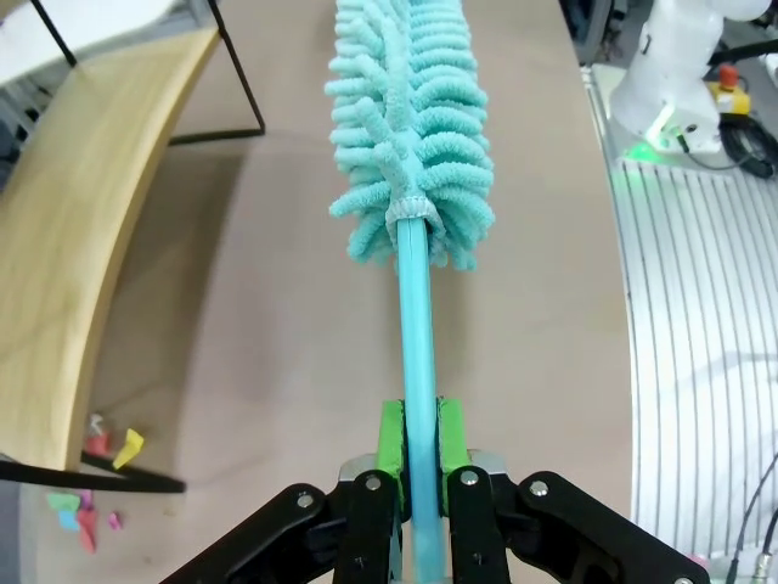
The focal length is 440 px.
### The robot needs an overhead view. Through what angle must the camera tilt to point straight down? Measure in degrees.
24°

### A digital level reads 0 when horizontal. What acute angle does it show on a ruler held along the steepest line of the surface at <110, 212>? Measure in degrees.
0°

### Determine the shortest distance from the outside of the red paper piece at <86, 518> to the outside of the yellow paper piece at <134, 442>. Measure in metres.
0.055 meters

